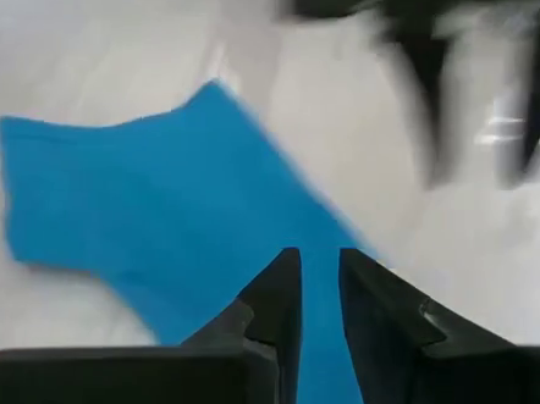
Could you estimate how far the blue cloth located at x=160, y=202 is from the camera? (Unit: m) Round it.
0.30
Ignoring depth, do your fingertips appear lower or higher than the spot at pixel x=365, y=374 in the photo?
higher
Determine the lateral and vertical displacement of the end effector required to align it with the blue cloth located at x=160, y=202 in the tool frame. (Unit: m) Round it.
left by 0.10; down by 0.05
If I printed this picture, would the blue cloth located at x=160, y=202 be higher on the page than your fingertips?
yes
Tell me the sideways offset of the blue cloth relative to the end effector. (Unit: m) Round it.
left by 0.10
